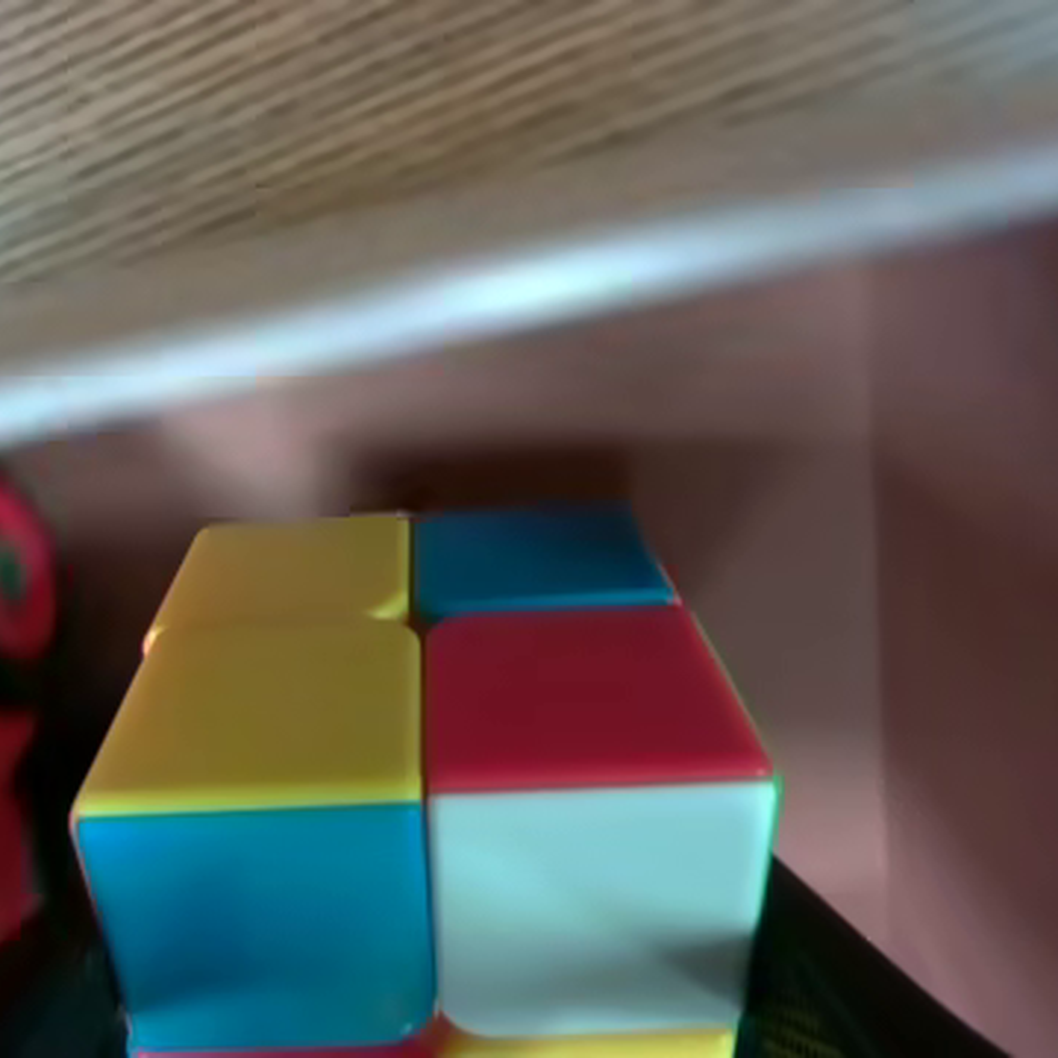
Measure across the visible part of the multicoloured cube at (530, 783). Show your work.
Physical span ≈ 5.1 cm
Edge pixels: (86, 783), (774, 783)
Span in pixels = 774 − 86 = 688 px
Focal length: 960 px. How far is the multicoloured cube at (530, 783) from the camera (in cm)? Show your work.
Depth = focal length × physical span ÷ span in pixels = 960 × 5.1 ÷ 688 = 7.1 cm
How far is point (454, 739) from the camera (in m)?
0.07
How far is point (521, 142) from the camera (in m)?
0.12
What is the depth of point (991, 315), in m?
0.13
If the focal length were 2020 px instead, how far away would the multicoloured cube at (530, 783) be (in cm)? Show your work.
Depth = focal length × physical span ÷ span in pixels = 2020 × 5.1 ÷ 688 = 15.0 cm
